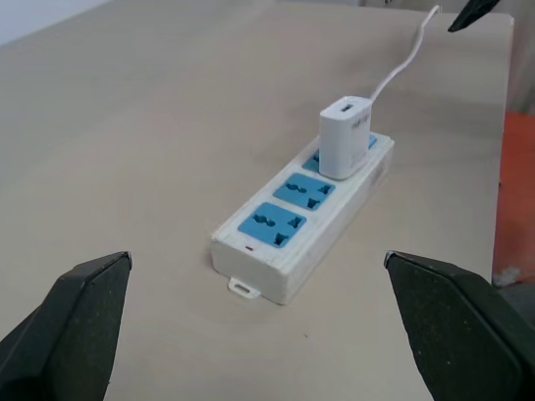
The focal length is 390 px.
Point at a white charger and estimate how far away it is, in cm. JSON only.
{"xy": [346, 120], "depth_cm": 25.5}
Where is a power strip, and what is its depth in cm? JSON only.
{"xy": [274, 240], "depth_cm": 24.4}
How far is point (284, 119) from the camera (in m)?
0.421
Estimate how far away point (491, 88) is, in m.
0.440
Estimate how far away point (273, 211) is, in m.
0.263
